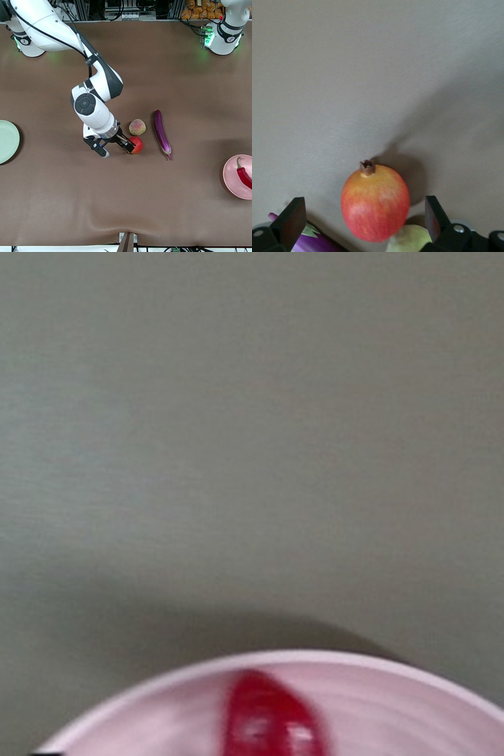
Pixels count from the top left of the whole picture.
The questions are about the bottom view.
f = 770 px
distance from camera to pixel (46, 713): 222 mm
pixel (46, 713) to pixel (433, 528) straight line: 128 mm
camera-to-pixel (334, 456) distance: 234 mm
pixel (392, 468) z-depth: 234 mm
